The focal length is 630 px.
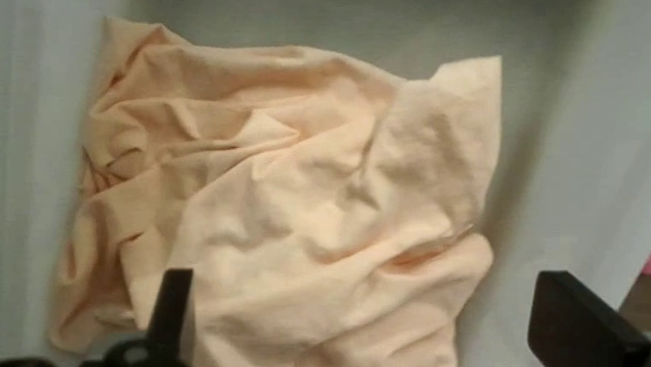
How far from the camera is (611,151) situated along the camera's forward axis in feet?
0.888

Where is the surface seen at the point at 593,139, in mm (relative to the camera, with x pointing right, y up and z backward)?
(113, 18, -288)

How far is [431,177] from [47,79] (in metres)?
0.183

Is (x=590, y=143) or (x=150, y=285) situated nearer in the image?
(x=590, y=143)

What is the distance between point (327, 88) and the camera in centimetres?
32.2

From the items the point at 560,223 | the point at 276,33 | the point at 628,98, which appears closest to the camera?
the point at 628,98

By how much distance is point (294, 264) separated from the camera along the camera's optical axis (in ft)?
1.002

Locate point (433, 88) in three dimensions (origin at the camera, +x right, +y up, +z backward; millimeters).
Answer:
(46, 41, -285)

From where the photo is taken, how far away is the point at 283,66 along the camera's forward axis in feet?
1.051

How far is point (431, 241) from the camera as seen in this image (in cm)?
30.8

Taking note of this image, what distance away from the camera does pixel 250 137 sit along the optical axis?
31.3 cm

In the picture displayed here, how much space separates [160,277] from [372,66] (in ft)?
0.515

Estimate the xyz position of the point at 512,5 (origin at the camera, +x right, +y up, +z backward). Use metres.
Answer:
(0.086, 0.083, -0.312)

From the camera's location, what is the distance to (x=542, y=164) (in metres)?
0.327

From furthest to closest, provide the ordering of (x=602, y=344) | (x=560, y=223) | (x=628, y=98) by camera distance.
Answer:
1. (x=560, y=223)
2. (x=628, y=98)
3. (x=602, y=344)

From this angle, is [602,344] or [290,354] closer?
[602,344]

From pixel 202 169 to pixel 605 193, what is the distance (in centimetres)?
18.3

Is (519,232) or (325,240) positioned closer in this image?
(325,240)

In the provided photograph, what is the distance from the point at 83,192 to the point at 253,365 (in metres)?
0.132

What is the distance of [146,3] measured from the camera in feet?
1.063

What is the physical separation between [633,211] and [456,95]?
83 millimetres

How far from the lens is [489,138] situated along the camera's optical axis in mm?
292

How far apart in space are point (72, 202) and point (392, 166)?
173 mm
